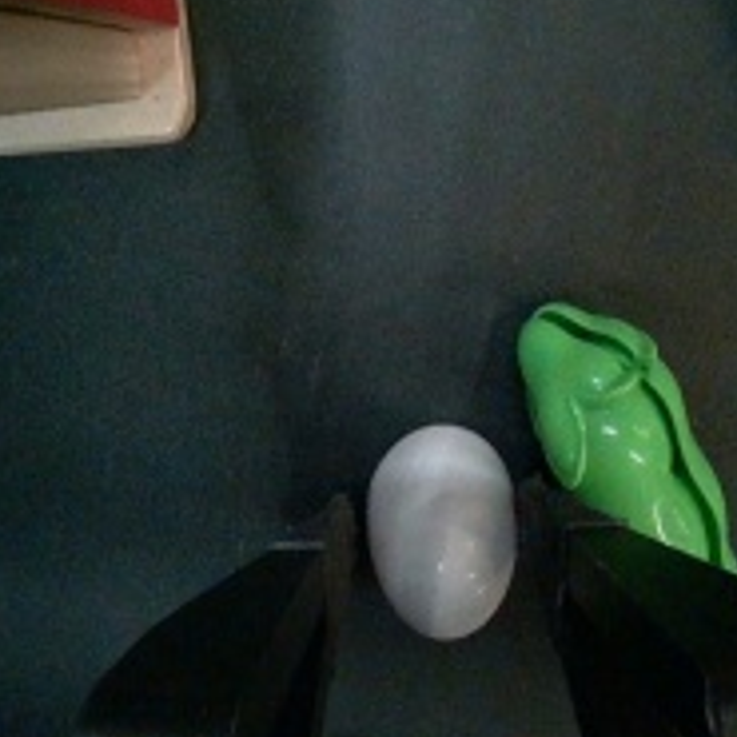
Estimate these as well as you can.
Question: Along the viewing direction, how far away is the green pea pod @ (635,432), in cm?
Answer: Roughly 12.2 centimetres

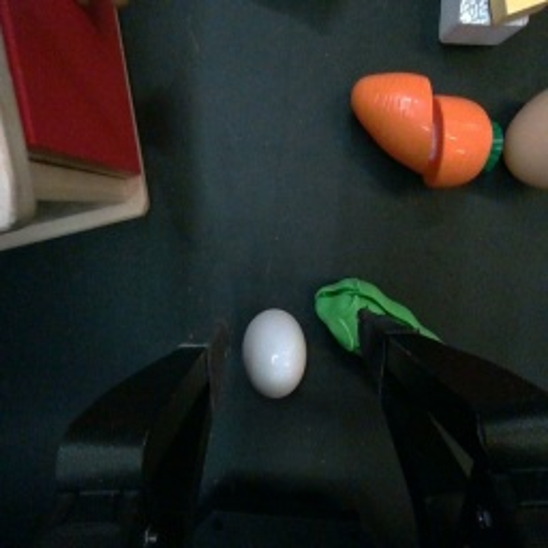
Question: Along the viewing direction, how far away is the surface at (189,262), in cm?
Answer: Roughly 18.7 centimetres

